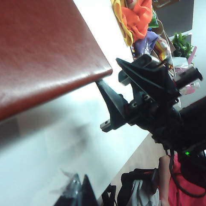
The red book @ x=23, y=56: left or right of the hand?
The answer is left.

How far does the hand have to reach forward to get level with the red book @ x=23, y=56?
I'd say 3.5 inches.

